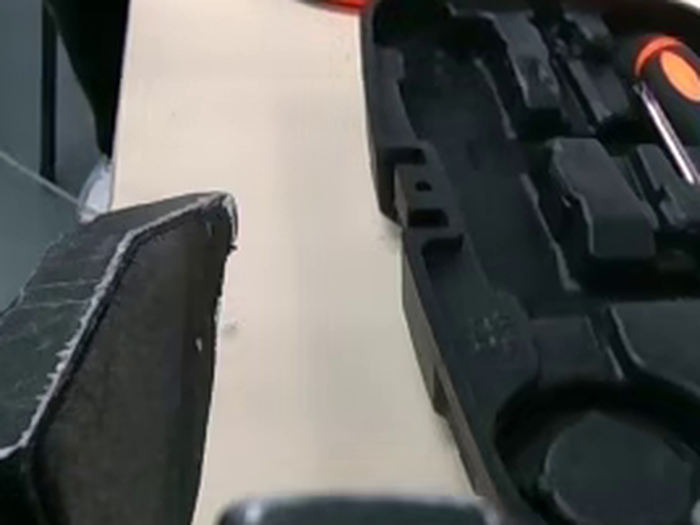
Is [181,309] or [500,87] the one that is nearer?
[181,309]

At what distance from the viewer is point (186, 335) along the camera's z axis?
0.291 ft

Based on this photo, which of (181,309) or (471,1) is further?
(471,1)

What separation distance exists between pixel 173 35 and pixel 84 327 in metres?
0.323

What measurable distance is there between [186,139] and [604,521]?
0.183 m

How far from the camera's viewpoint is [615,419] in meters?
0.230

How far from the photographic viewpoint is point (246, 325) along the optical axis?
0.269 m

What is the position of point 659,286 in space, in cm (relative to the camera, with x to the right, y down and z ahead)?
(8.5, 0.6, 27.6)

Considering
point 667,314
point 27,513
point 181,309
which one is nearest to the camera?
point 27,513

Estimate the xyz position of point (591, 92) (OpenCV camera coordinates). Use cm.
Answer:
(8.3, -5.9, 34.5)

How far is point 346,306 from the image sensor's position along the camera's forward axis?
0.909 ft

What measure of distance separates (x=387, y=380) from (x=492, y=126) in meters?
0.111

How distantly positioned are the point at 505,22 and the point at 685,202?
111 millimetres

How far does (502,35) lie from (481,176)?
67 mm

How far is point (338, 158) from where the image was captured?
1.075 feet

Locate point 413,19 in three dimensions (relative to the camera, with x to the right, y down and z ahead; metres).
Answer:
(0.023, -0.086, 0.359)

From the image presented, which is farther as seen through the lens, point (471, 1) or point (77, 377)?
point (471, 1)

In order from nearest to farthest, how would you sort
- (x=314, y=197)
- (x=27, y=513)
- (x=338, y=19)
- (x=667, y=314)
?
(x=27, y=513)
(x=667, y=314)
(x=314, y=197)
(x=338, y=19)

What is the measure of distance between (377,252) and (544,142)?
76 millimetres

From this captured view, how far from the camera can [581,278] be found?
27.5cm

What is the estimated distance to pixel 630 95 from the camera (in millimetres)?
347

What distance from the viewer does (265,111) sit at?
344 mm

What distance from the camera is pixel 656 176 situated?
298mm
